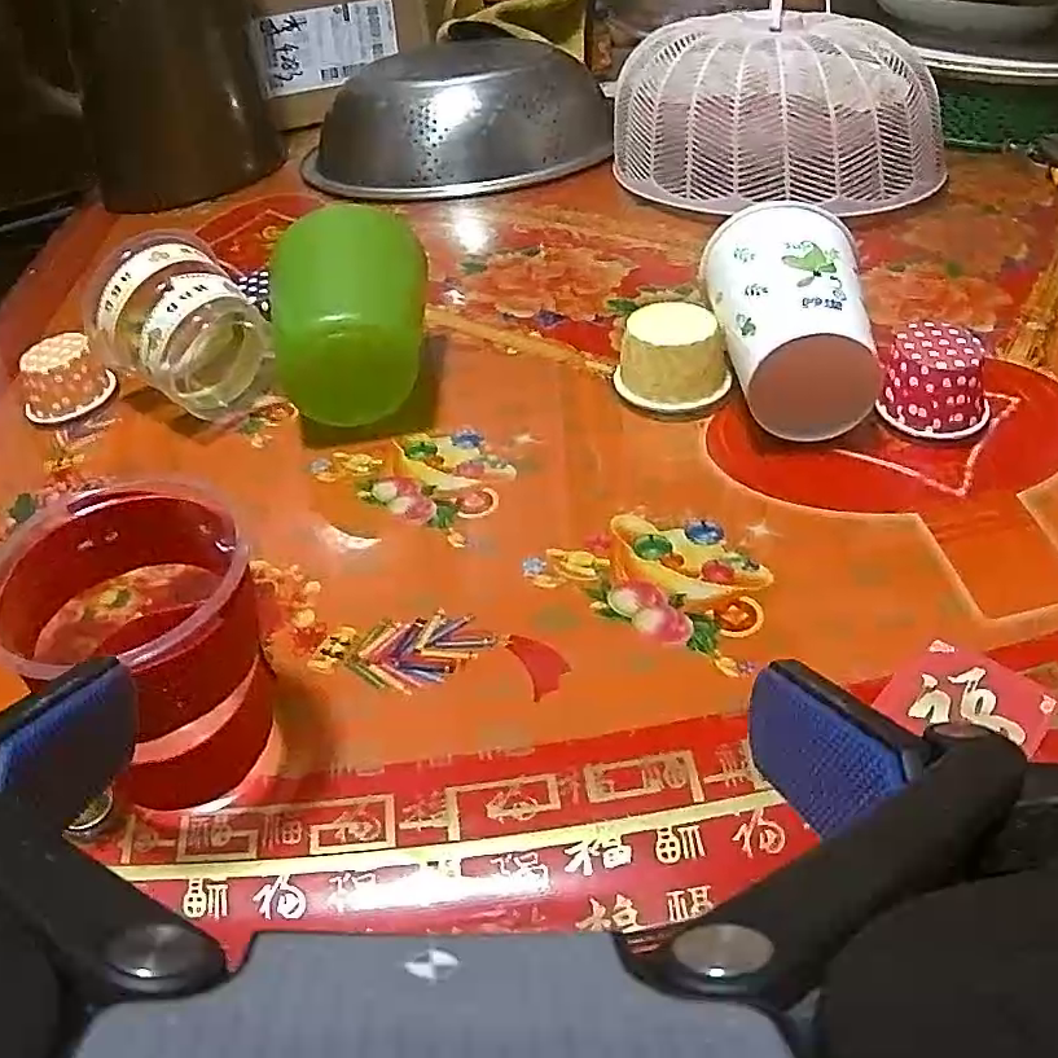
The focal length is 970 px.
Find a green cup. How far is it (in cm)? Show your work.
Pixel: (345, 266)
Edges: (271, 315), (422, 315)
Apparent span = 422 - 271 = 151 px
Real span ≈ 6.2 cm
Depth = focal length * real span / apparent span = 970 * 6.2 / 151 = 39.8 cm
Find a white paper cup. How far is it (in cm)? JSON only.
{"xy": [777, 266], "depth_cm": 34.6}
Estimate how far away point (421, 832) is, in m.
0.24
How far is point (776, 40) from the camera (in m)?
0.51
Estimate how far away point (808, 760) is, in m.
0.11
